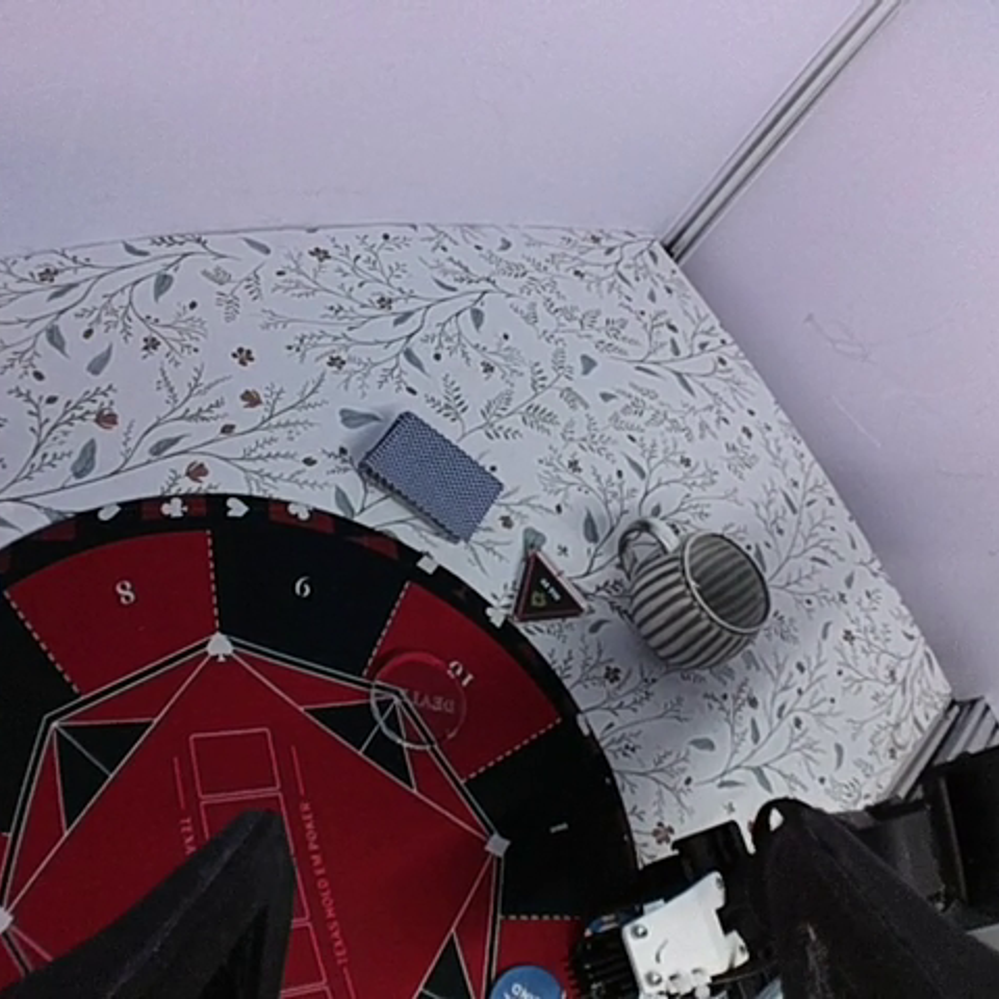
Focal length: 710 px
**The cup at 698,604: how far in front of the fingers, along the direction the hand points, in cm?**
33.4 centimetres.

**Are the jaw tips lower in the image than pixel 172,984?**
No.

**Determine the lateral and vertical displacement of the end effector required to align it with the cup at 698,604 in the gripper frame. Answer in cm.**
Right by 11.5 centimetres, down by 18.7 centimetres.

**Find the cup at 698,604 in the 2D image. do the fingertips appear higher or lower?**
Lower.

